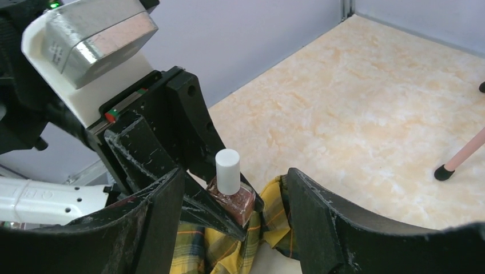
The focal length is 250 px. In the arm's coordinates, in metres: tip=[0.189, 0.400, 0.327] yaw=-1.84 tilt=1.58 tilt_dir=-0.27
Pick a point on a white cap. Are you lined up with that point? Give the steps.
White cap: pixel (227, 169)
Going straight down, the gripper lands at: (253, 202)
Gap right in the image ≈ -0.006 m
Gap up in the image ≈ 0.003 m
Image right, in the arm's axes = (cos(yaw), sin(yaw)) = (cos(-1.84), sin(-1.84)) = (-0.266, -0.964)
Image up, in the arm's axes = (-sin(yaw), cos(yaw)) = (0.964, -0.266)
Move = gap right × image right + gap up × image up = -0.006 × (-0.266, -0.964) + 0.003 × (0.964, -0.266) = (0.004, 0.005) m
Target = tip + move = (0.189, 0.400) + (0.004, 0.005) = (0.193, 0.405) m
Length of the move = √(0.004² + 0.005²) = 0.006 m
Lined up (within 0.02 m)? 0.006 < 0.02, so yes
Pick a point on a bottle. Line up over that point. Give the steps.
Bottle: pixel (231, 192)
Going straight down, the gripper lands at: (253, 202)
Gap right in the image ≈ -0.012 m
Gap up in the image ≈ 0.001 m
Image right, in the arm's axes = (cos(yaw), sin(yaw)) = (cos(-1.84), sin(-1.84)) = (-0.266, -0.964)
Image up, in the arm's axes = (-sin(yaw), cos(yaw)) = (0.964, -0.266)
Move = gap right × image right + gap up × image up = -0.012 × (-0.266, -0.964) + 0.001 × (0.964, -0.266) = (0.004, 0.011) m
Target = tip + move = (0.189, 0.400) + (0.004, 0.011) = (0.193, 0.411) m
Length of the move = √(0.004² + 0.011²) = 0.012 m
Lined up already (within 0.02 m)? 0.012 < 0.02, so yes
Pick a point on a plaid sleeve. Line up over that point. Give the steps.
Plaid sleeve: pixel (209, 252)
Going straight down, the gripper lands at: (253, 202)
Gap right in the image ≈ -0.120 m
Gap up in the image ≈ 0.030 m (measured parallel to the ground, though from here the point appears below the landing spot)
Image right, in the arm's axes = (cos(yaw), sin(yaw)) = (cos(-1.84), sin(-1.84)) = (-0.266, -0.964)
Image up, in the arm's axes = (-sin(yaw), cos(yaw)) = (0.964, -0.266)
Move = gap right × image right + gap up × image up = -0.120 × (-0.266, -0.964) + 0.030 × (0.964, -0.266) = (0.061, 0.108) m
Target = tip + move = (0.189, 0.400) + (0.061, 0.108) = (0.250, 0.508) m
Length of the move = √(0.061² + 0.108²) = 0.124 m
Lined up already (within 0.02 m)? 0.124 ≥ 0.02, so no
